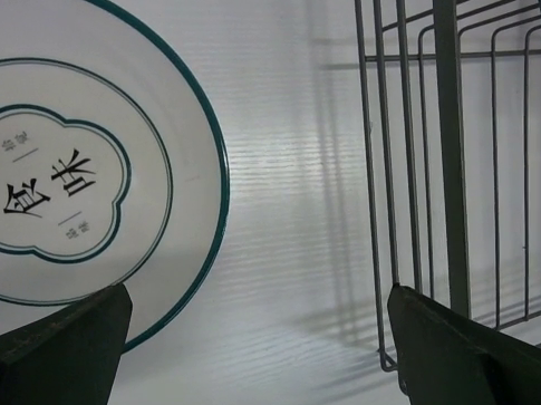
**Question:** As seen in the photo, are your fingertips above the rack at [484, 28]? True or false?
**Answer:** False.

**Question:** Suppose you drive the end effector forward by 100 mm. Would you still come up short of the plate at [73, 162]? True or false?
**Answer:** False.

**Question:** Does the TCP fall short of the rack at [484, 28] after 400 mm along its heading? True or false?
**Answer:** False.

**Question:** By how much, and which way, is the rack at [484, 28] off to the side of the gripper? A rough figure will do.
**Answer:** Right by 149 mm.

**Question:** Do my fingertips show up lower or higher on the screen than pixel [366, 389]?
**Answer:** Higher.

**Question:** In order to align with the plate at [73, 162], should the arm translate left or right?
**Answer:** Left.

